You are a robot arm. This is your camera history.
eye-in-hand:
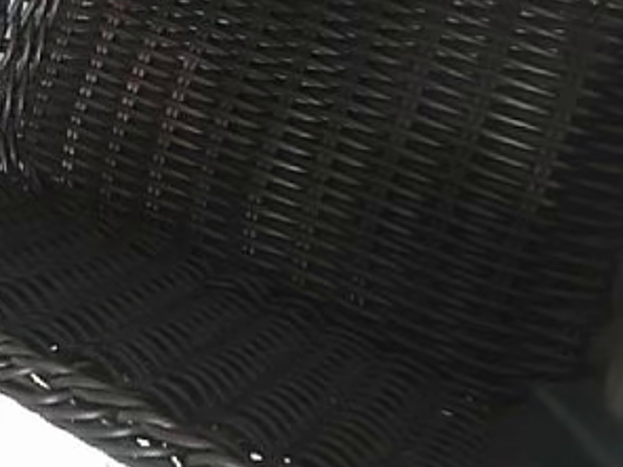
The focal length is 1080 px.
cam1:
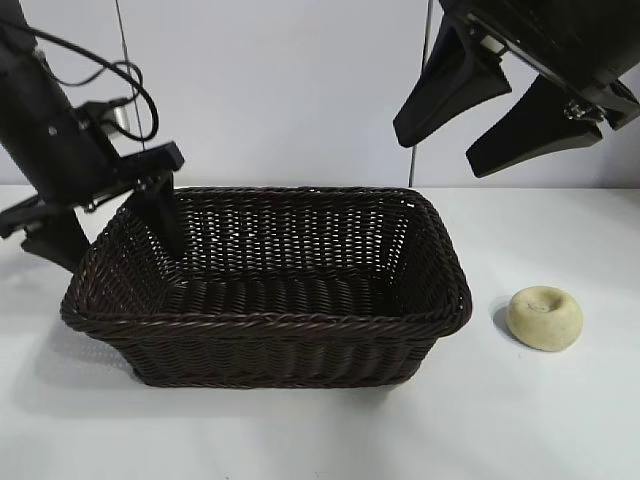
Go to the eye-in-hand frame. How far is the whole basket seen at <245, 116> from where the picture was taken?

Its depth is about 36.2 cm.

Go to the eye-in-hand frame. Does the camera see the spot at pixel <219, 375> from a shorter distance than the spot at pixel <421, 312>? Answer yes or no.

yes

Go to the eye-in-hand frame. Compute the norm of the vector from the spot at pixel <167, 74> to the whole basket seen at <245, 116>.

Looks like 3.6 cm.

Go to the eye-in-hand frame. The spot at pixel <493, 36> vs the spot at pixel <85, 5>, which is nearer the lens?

The spot at pixel <493, 36>, by the look of it.

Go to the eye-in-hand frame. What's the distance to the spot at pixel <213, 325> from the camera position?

I'd estimate 31.7 cm.

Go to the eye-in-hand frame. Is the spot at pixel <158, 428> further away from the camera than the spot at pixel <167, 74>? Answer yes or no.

no

